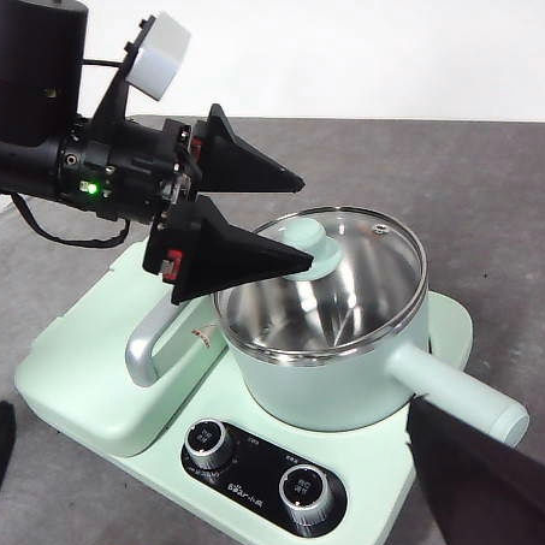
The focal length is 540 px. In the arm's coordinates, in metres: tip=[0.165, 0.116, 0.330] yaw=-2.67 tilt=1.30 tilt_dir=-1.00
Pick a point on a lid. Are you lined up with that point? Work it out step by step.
Lid: at (378, 252)
Where the gripper would land if it went straight down: below the image
Error right in the image: about 0.076 m
Error up in the image: about 0.248 m
Image right, in the arm's axes = (cos(yaw), sin(yaw)) = (cos(-2.67), sin(-2.67)) = (-0.891, -0.454)
Image up, in the arm's axes = (-sin(yaw), cos(yaw)) = (0.454, -0.891)
Move = error right * image right + error up * image up = 0.076 * (-0.891, -0.454) + 0.248 * (0.454, -0.891) = (0.045, -0.255) m
New position = tip + move = (0.165, 0.116) + (0.045, -0.255) = (0.210, -0.139) m
Length of the move = sqrt(0.045^2 + (-0.255)^2) = 0.259 m
Lined up (within 0.02 m)? 0.259 >= 0.02, so no
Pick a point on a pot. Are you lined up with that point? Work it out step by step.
Pot: at (303, 366)
Where the gripper would land if it went straight down: below the image
Error right in the image: about 0.006 m
Error up in the image: about 0.171 m
Image right, in the arm's axes = (cos(yaw), sin(yaw)) = (cos(-2.67), sin(-2.67)) = (-0.891, -0.454)
Image up, in the arm's axes = (-sin(yaw), cos(yaw)) = (0.454, -0.891)
Move = error right * image right + error up * image up = 0.006 * (-0.891, -0.454) + 0.171 * (0.454, -0.891) = (0.072, -0.155) m
New position = tip + move = (0.165, 0.116) + (0.072, -0.155) = (0.237, -0.039) m
Length of the move = sqrt(0.072^2 + (-0.155)^2) = 0.171 m
Lined up (within 0.02 m)? 0.171 >= 0.02, so no
